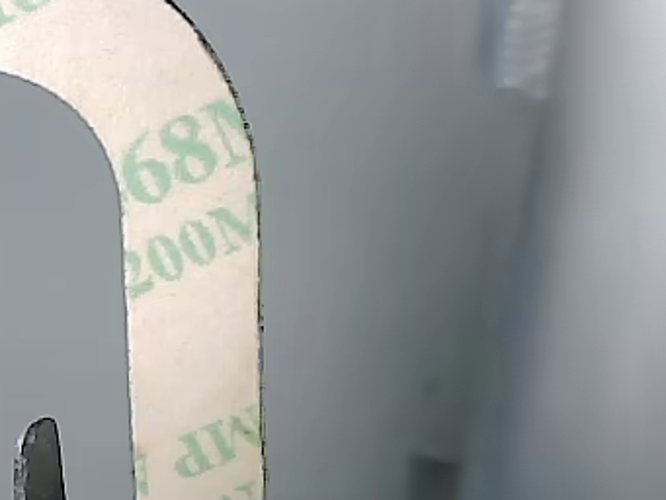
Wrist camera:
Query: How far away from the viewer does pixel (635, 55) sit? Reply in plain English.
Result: 0.218 metres from the camera.
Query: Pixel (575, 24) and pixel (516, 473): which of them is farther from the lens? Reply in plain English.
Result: Pixel (516, 473) is more distant.
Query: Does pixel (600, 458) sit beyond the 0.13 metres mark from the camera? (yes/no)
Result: Yes.
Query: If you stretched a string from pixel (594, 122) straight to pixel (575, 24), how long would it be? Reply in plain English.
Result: They're about 0.017 metres apart.
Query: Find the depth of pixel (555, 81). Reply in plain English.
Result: Pixel (555, 81) sits about 0.223 metres away.
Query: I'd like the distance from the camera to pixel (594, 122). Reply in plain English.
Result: That's 0.224 metres.
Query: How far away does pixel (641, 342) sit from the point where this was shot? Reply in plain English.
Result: 0.237 metres.
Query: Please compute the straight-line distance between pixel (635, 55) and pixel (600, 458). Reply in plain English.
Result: ~0.077 metres
